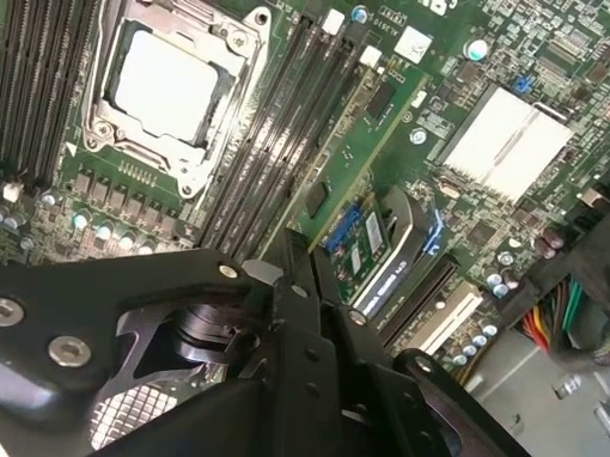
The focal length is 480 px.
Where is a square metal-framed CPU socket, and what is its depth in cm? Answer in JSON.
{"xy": [176, 72], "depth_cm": 22.4}
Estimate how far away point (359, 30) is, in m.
0.197
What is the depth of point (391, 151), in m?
0.240
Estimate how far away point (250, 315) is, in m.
0.125
